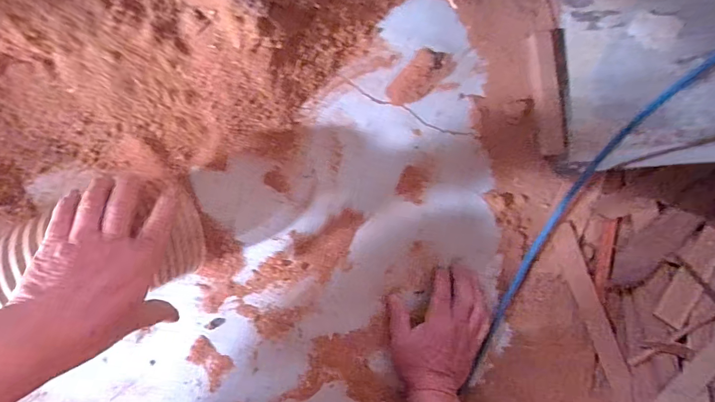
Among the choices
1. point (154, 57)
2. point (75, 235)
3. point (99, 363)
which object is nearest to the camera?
point (75, 235)

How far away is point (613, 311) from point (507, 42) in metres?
0.363

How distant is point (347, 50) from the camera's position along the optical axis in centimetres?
47.1

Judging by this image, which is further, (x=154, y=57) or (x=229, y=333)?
(x=229, y=333)

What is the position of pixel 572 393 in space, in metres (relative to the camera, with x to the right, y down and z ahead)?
(0.277, 0.249, 0.513)

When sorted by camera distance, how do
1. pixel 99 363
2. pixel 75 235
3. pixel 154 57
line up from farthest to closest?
1. pixel 99 363
2. pixel 154 57
3. pixel 75 235

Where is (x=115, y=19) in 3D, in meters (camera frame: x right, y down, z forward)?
(-0.229, -0.172, 0.377)

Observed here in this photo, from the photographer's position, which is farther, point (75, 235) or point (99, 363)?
point (99, 363)

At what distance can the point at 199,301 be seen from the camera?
46.4cm

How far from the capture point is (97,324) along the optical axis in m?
0.300

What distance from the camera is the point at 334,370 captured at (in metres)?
0.481

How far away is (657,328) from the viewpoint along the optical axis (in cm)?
48.2

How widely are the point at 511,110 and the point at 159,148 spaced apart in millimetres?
420

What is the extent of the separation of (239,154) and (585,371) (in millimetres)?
511

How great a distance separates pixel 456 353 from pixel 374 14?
40.9cm

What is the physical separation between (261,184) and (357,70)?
178mm

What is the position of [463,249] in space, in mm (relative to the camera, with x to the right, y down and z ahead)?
(131, 59, 492)

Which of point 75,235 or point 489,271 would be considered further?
point 489,271

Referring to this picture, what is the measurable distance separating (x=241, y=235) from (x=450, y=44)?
34.0cm

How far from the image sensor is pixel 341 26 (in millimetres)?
459

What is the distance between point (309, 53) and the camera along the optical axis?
45.1 centimetres

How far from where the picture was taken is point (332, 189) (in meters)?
0.477

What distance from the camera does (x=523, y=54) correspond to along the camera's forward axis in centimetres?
48.7
